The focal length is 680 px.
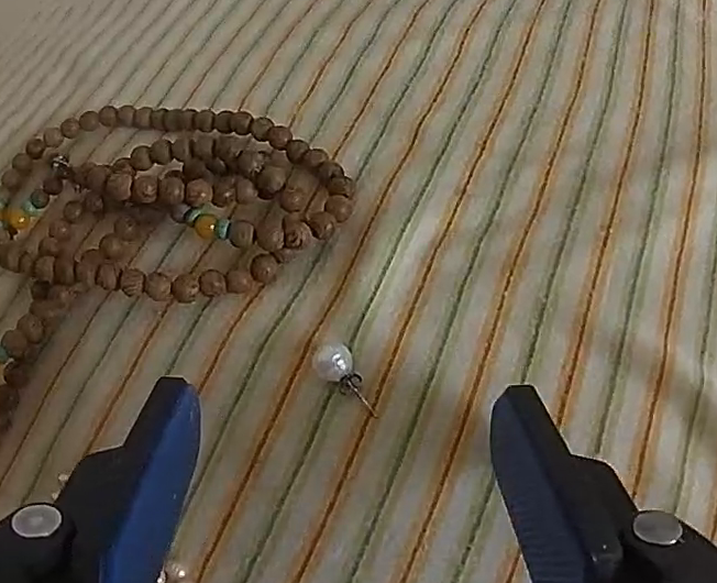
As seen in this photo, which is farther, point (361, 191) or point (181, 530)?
point (361, 191)

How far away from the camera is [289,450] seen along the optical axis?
137 millimetres

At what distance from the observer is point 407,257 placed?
15.7cm

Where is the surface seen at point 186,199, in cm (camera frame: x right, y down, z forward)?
(-4.3, -2.3, 16.5)

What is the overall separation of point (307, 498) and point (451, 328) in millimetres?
48

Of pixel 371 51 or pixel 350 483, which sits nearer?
pixel 350 483

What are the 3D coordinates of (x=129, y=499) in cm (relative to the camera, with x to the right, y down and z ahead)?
(-3.0, 2.9, 8.5)

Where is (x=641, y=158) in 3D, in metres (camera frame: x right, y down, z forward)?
(0.073, -0.033, 0.162)

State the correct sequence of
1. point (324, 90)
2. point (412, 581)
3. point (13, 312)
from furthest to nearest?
point (324, 90), point (13, 312), point (412, 581)

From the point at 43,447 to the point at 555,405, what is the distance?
11.5cm

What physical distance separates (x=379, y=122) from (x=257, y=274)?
0.057 m

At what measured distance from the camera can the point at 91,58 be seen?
21.9 cm

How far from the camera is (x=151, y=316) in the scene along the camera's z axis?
15.8 centimetres

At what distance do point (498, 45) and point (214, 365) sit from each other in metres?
0.125

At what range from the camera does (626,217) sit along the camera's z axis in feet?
0.501

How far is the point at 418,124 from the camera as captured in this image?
0.587 feet

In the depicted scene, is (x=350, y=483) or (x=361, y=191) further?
(x=361, y=191)

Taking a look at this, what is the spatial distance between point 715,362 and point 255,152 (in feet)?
0.404

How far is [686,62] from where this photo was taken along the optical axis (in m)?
0.178

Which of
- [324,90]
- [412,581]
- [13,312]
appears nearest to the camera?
[412,581]

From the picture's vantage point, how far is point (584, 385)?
5.31 inches

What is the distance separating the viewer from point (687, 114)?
0.168 m

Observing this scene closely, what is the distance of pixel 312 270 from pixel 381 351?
0.028 meters
